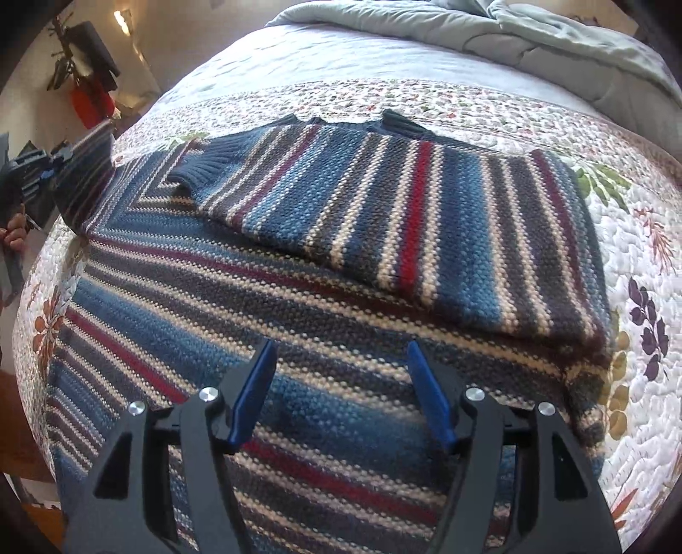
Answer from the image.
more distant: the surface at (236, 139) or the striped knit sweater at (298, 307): The surface at (236, 139)
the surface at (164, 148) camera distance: 32.8 cm
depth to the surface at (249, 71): 49.7 cm
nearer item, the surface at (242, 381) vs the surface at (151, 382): The surface at (242, 381)
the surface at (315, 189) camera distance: 18.3 cm
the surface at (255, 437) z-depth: 11.7 cm
